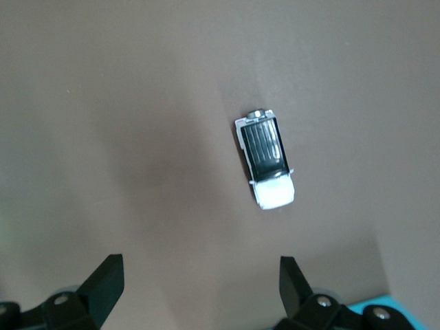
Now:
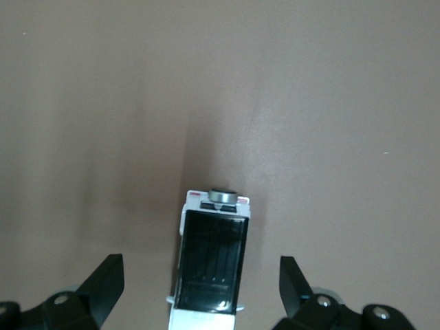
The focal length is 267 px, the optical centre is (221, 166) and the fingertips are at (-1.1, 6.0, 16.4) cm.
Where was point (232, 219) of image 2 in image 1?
[266, 122]
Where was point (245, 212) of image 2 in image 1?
[272, 116]
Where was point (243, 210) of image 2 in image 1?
[270, 116]
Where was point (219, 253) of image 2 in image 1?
[267, 143]
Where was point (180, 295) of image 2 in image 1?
[256, 175]
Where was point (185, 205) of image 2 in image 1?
[237, 128]
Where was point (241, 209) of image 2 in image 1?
[269, 115]
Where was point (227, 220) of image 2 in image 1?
[263, 123]
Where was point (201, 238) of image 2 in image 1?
[255, 139]
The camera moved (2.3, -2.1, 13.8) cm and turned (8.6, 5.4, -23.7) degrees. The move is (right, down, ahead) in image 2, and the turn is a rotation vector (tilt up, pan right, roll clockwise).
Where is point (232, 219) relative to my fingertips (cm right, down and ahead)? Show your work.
Match in image 1: (266, 122)
Lens distortion: small
Corrected for the turn = (266, 122) rotated by (-8.6, -5.4, 23.7) degrees = (246, 178)
Parallax in y = 178 − 219 = -41 px
Pixels from centre = 178 − 166 = 12 px
Depth = (focal length × move down − pixels from centre × move ahead) / parallax = (267 × (-2.1) − 12 × 13.8) / (-41) = (-560.7 − 165.6) / (-41) = -726.3 / (-41) = 17.7 cm
Right of the camera = (x − centre x) × depth / focal length = (232 − 221) × 17.7 / 267 = 0.7 cm
Down from the camera = (y − centre y) × depth / focal length = (219 − 166) × 17.7 / 267 = 3.5 cm
Offset = (right, down, depth) − fingertips = (0.7, 3.5, 17.7) − (-1.1, 6.0, 16.4) = (1.8, -2.5, 1.3) cm
Between the fingers? no
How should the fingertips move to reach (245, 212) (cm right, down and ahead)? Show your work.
Match in image 1: (272, 116)
Lens distortion: small
Corrected for the turn = (272, 116) rotated by (-8.6, -5.4, 23.7) degrees = (254, 175)
Parallax in y = 175 − 212 = -37 px
Pixels from centre = 175 − 166 = 9 px
Depth = (focal length × move down − pixels from centre × move ahead) / parallax = (267 × (-2.1) − 9 × 13.8) / (-37) = (-560.7 − 124.2) / (-37) = -684.9 / (-37) = 18.5 cm
Right of the camera = (x − centre x) × depth / focal length = (245 − 221) × 18.5 / 267 = 1.7 cm
Down from the camera = (y − centre y) × depth / focal length = (212 − 166) × 18.5 / 267 = 3.2 cm
Offset = (right, down, depth) − fingertips = (1.7, 3.2, 18.5) − (-1.1, 6.0, 16.4) = (2.8, -2.8, 2.1) cm
Between the fingers? no
